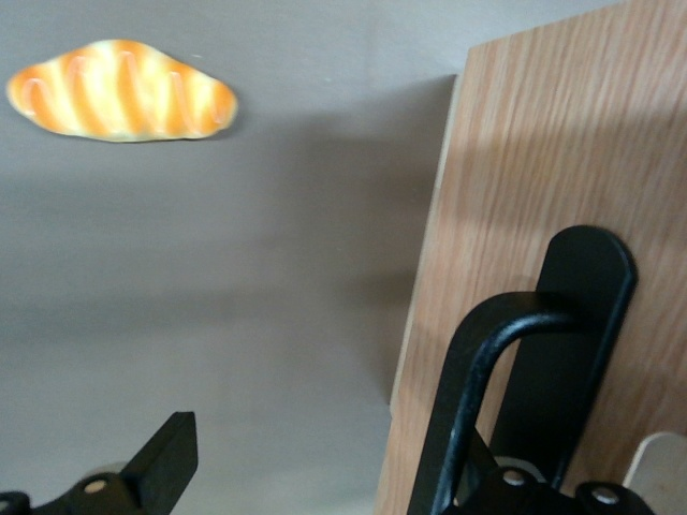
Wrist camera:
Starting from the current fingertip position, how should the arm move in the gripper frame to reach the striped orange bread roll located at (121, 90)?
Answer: 0.129 meters to the left / 0.143 meters up / 0.124 meters forward.
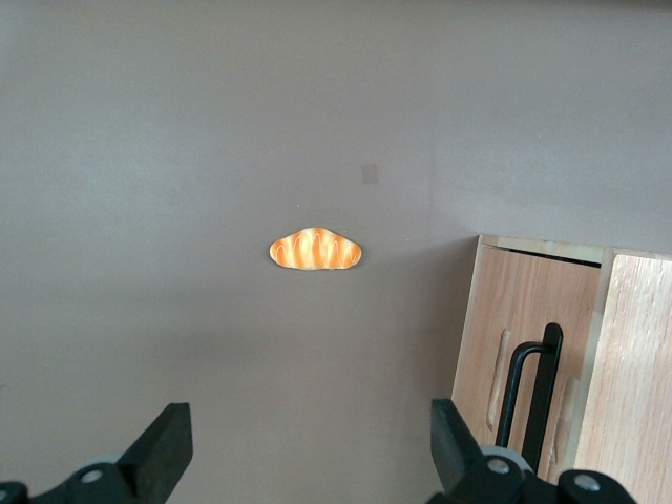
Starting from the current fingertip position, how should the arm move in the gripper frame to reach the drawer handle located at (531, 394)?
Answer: 0.205 meters to the right / 0.122 meters down / 0.221 meters forward.
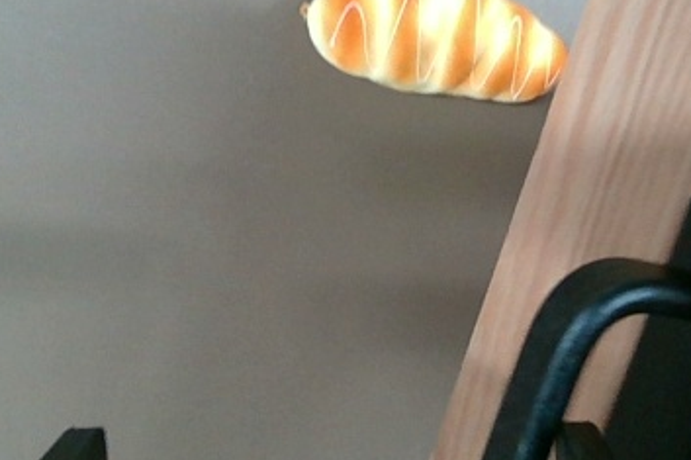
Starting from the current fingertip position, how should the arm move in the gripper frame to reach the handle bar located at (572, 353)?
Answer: 0.049 meters to the right / 0.018 meters up / 0.016 meters back.
